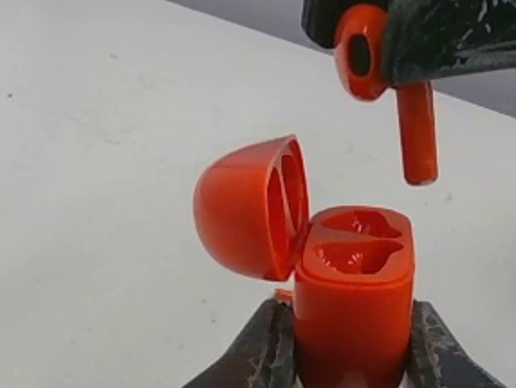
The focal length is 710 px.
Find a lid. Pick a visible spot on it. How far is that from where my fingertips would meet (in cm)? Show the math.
Where the fingertips would meet: at (354, 316), depth ~ 14.9 cm
Lid: at (251, 197), depth ~ 11.6 cm
Forward = object depth - fingertip depth = 11.6 - 14.9 = -3.3 cm
Right of the fingertips ~ -1.7 cm
Down from the fingertips ~ -2.3 cm
Straight-line distance = sqrt(forward**2 + right**2 + down**2) = sqrt((-3.3)**2 + (-1.7)**2 + (-2.3)**2) = 4.4 cm
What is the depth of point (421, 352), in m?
0.111
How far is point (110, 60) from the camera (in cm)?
63.3
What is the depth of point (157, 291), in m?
0.410
